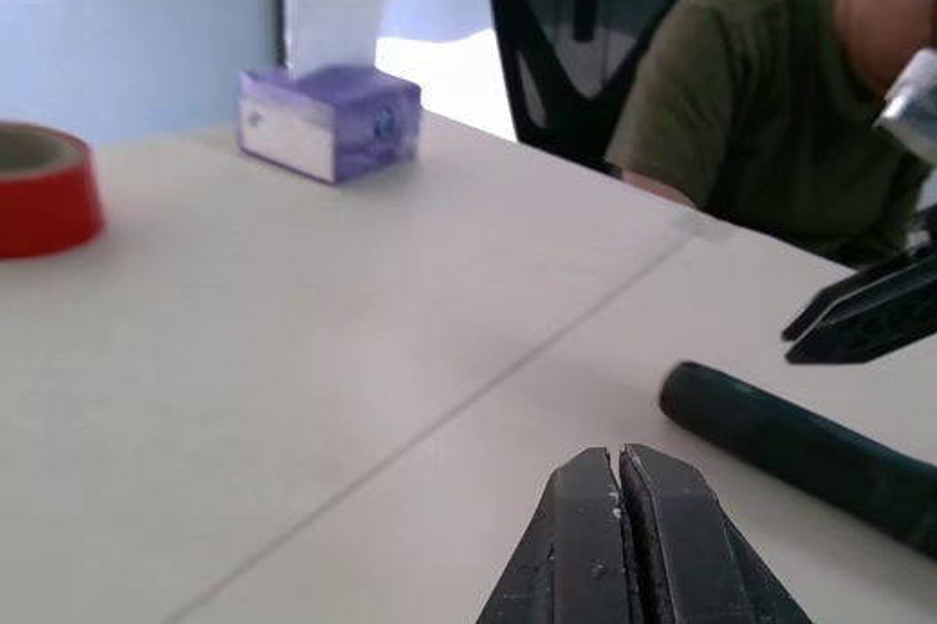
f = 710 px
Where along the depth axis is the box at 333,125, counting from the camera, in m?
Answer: About 0.550 metres.
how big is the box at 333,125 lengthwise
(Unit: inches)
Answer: About 6.0 inches.
